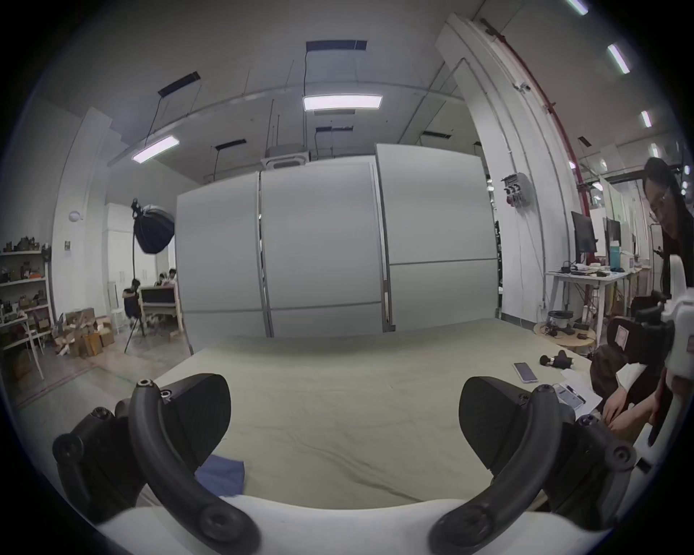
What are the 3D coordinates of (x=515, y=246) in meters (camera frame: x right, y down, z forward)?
(2.111, -0.400, 1.990)

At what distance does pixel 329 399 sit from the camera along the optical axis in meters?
0.637

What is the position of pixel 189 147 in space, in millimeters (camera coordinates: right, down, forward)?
(-5401, -4471, 4677)

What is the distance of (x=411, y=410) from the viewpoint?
545mm

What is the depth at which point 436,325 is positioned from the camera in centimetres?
171.0

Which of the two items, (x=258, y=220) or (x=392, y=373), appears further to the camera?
(x=258, y=220)

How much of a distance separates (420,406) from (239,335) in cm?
163.3

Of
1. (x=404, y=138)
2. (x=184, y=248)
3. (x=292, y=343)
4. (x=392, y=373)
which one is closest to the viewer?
(x=392, y=373)

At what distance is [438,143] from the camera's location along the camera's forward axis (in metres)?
6.204

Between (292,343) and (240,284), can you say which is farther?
(240,284)

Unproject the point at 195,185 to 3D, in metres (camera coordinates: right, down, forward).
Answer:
(-6.553, -4.034, 6.684)

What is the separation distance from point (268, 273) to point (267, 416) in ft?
4.167

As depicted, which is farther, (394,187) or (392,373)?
(394,187)

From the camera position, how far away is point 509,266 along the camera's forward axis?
2148mm

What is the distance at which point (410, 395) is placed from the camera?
2.030ft

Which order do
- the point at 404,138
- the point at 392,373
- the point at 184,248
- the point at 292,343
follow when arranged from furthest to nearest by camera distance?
1. the point at 404,138
2. the point at 184,248
3. the point at 292,343
4. the point at 392,373

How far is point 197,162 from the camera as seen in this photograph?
18.473 ft

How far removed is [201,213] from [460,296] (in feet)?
8.343

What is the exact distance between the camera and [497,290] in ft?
5.694

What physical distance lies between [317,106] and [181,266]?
2.952m

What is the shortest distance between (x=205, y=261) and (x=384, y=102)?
609.1 centimetres

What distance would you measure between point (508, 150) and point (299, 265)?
113.73 inches

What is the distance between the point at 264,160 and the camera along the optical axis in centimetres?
388.1
